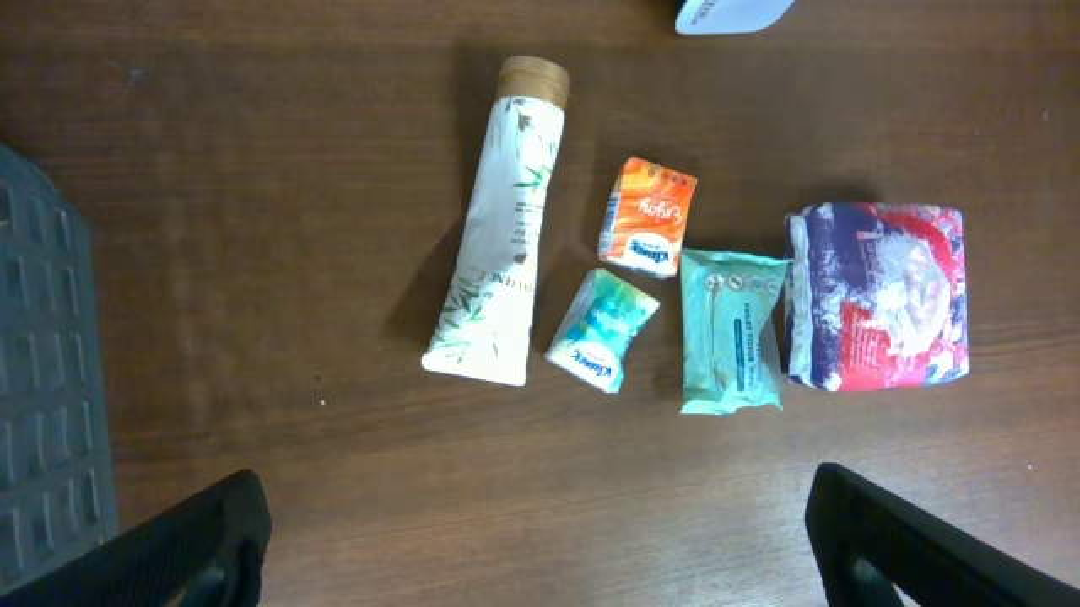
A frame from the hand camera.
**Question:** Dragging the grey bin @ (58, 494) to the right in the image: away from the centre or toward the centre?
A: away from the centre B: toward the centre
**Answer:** B

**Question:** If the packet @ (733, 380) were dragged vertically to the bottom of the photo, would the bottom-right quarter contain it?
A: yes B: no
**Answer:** A

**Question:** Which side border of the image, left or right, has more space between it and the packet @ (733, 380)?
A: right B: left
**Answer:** B

